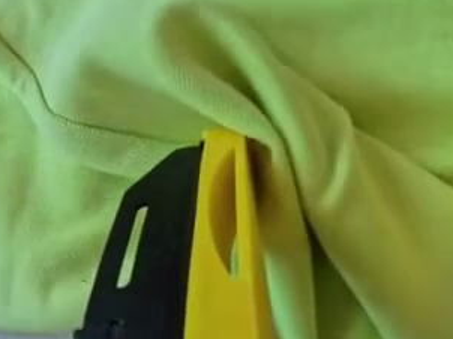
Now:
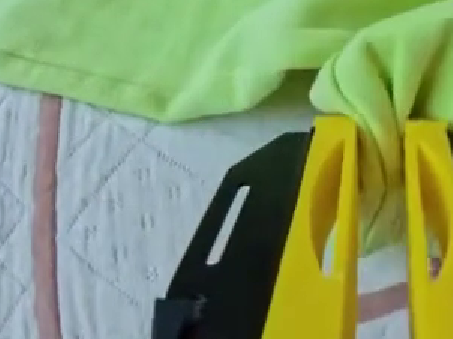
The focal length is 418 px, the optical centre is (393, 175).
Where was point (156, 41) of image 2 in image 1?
out of view
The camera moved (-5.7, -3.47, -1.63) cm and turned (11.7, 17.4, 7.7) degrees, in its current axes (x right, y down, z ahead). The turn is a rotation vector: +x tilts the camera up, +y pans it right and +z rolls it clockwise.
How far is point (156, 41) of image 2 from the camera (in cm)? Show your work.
Same point in image 1: out of view, so can't triangulate
Estimated depth ≈ 18.0 cm
